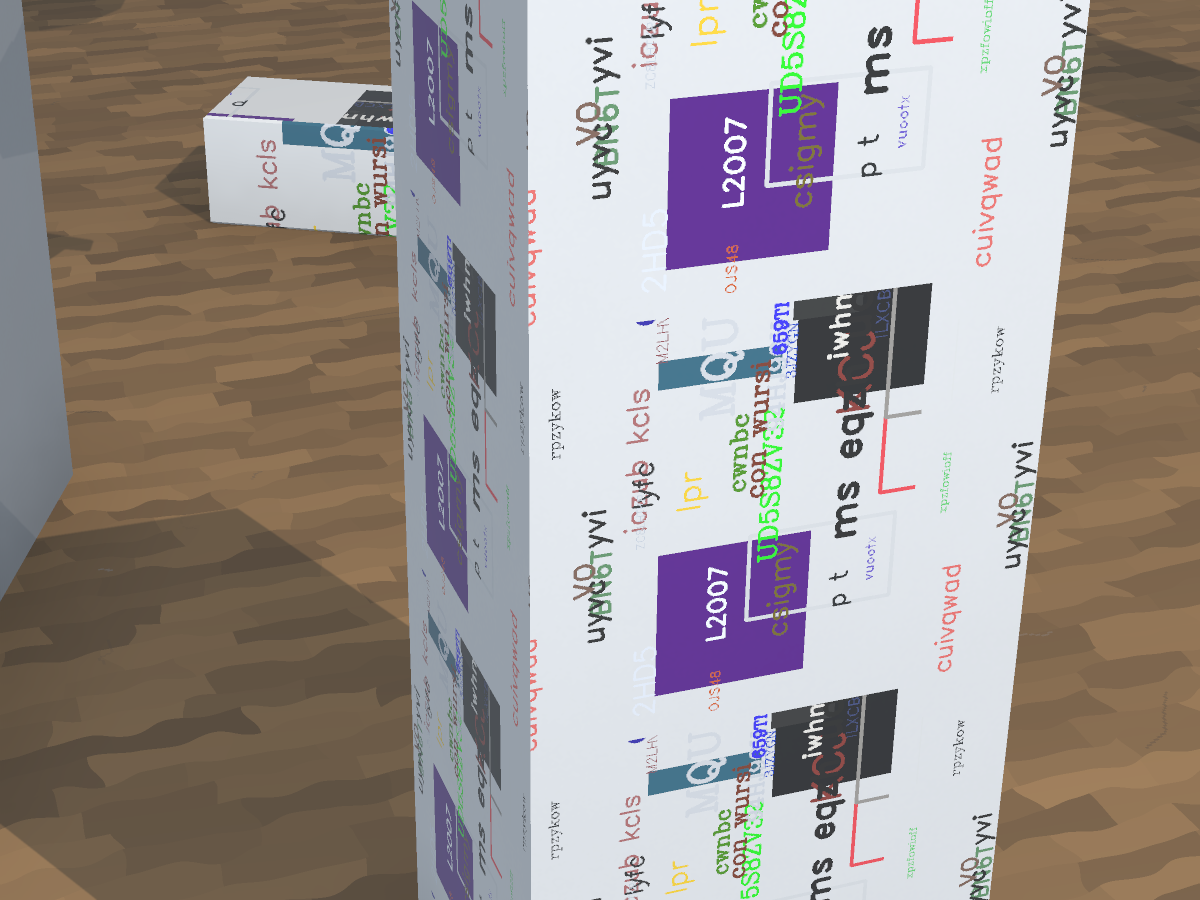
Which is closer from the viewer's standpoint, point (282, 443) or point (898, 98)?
point (898, 98)

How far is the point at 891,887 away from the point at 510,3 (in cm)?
14.9

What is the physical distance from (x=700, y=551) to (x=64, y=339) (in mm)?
386

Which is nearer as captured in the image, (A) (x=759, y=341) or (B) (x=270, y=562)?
(A) (x=759, y=341)

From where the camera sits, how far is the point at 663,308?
275 millimetres

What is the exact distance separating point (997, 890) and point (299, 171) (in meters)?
0.38

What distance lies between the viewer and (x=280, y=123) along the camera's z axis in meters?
0.70

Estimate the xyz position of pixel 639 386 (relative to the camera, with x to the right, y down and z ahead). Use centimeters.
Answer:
(0.5, -0.8, 27.8)

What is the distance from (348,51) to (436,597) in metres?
0.59

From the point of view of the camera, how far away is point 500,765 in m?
0.31

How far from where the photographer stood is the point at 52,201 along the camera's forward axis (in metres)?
0.74

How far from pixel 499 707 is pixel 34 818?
16.0 cm

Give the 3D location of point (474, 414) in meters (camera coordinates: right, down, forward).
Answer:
(-0.017, -0.005, 0.300)

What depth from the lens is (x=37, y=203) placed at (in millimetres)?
525

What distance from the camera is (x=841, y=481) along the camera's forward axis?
11.63 inches

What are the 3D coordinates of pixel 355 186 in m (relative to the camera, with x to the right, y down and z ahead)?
(-0.078, -0.084, 0.706)

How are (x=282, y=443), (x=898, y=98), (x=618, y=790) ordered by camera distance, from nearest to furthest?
(x=898, y=98)
(x=618, y=790)
(x=282, y=443)

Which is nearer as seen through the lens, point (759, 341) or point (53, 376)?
point (759, 341)

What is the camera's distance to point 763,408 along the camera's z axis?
286mm

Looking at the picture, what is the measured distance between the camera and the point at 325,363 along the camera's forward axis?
24.58 inches

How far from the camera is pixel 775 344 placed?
282 millimetres

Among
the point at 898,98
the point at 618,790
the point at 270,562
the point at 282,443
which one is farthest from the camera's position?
the point at 282,443
